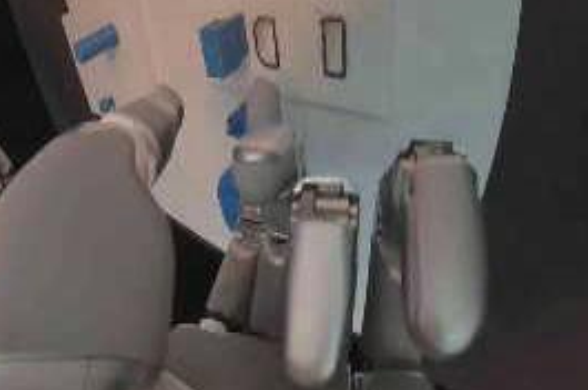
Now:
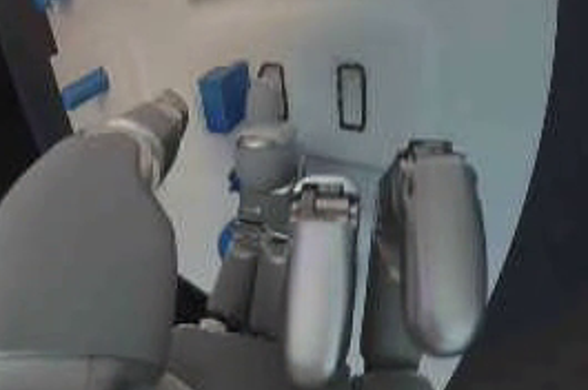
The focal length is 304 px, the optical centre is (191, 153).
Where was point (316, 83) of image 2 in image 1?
[303, 35]
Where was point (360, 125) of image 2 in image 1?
[341, 72]
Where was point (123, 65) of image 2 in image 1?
[131, 21]
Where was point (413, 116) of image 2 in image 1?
[390, 69]
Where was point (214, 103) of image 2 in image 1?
[212, 53]
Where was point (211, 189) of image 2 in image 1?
[211, 136]
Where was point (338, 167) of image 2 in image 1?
[324, 119]
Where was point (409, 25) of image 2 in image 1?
out of view
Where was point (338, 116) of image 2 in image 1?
[322, 64]
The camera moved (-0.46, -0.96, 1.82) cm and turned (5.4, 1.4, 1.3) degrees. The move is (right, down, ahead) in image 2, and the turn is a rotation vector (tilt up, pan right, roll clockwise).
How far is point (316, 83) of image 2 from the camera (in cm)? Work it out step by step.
In image 1: (303, 35)
Lens distortion: too large to triangulate
Depth by eye ~ 12.5 cm
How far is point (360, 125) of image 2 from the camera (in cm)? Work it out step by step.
In image 1: (341, 72)
Lens distortion: too large to triangulate
Depth by eye ~ 11.8 cm
